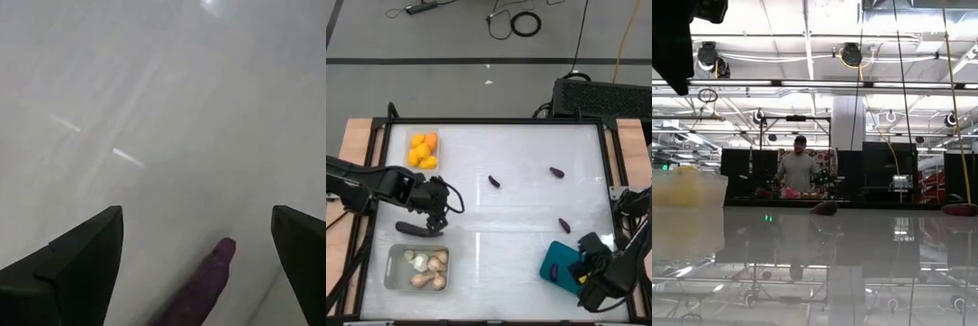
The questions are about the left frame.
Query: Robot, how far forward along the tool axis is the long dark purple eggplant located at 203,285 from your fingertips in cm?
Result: about 9.4 centimetres
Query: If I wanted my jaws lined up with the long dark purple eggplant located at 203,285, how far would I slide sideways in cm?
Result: 1.6 centimetres to the right
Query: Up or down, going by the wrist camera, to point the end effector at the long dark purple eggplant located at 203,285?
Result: down
